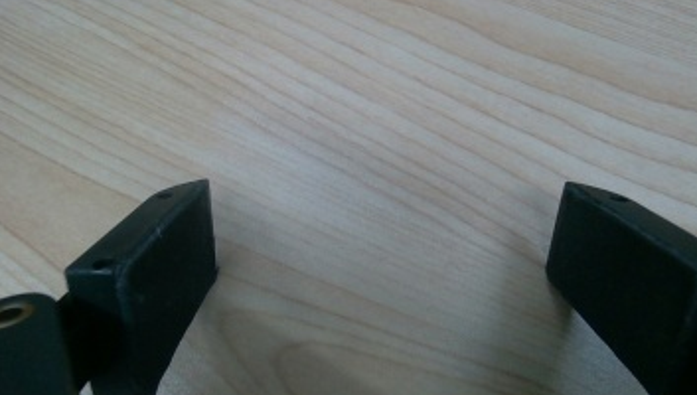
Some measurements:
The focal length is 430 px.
Does the gap between the lens and the point at column 28, row 204 exceed 3 inches?
yep
What depth does the camera see the point at column 287, row 313 at, in inches? Roughly is fine. Number only.
4
The point at column 362, row 194 vs the point at column 145, row 54, which is nearer the lens?
point at column 362, row 194
Determine whether the point at column 85, row 234 is positioned farther from the camera than the point at column 105, row 316.
yep
What's the as-the-crow-flies distance from the point at column 145, row 54 to the point at column 362, row 194, in inches? Roughly is fine. Number only.
3
